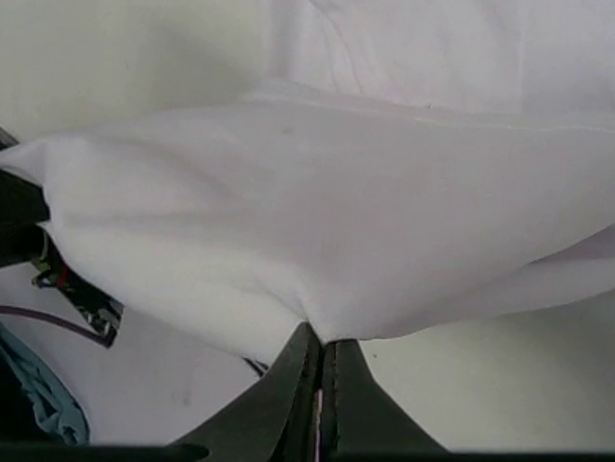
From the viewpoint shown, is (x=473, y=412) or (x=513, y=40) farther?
(x=473, y=412)

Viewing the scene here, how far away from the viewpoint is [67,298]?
61.0 centimetres

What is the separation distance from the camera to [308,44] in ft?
1.180

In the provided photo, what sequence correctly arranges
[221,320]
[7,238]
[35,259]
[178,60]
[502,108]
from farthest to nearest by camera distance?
[35,259] > [7,238] > [178,60] > [502,108] > [221,320]

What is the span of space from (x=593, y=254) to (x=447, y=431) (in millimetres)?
156

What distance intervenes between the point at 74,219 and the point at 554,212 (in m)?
0.174

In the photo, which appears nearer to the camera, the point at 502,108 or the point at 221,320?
the point at 221,320

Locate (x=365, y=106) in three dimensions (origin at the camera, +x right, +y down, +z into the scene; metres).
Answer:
(0.030, -0.064, 0.324)

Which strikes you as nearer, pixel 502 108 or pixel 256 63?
pixel 502 108

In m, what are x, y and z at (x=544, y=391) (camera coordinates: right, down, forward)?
(0.124, 0.084, 0.309)

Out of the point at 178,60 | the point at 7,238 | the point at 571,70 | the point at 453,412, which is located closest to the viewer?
the point at 571,70

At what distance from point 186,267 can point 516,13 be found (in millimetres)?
189

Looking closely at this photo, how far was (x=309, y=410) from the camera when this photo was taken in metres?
0.088

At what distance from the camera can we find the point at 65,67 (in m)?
0.530

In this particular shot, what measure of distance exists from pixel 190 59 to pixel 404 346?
0.786ft

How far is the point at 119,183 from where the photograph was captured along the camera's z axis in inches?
9.12

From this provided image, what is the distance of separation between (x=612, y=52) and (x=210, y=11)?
0.831 ft

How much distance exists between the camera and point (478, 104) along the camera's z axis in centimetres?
29.4

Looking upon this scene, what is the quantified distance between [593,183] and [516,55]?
84mm

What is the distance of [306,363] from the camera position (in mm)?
112

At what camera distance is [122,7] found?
18.38 inches

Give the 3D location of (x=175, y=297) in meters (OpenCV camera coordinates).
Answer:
(-0.042, 0.021, 0.201)

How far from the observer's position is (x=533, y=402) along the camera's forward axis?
0.314 m
